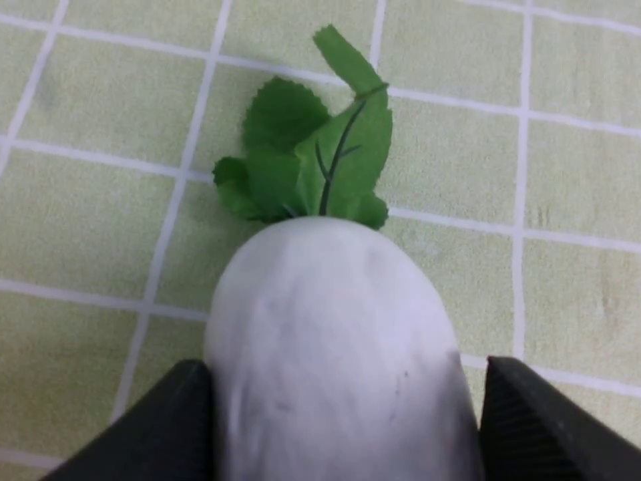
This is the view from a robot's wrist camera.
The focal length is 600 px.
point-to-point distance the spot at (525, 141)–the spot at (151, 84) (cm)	10.2
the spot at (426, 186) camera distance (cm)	16.0
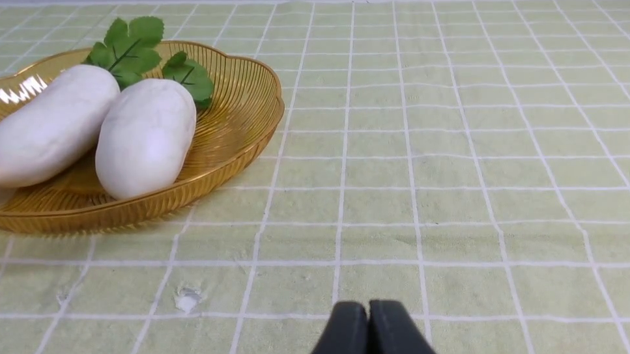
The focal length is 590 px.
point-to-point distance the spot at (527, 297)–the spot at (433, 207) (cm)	9.2
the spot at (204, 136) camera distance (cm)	47.2
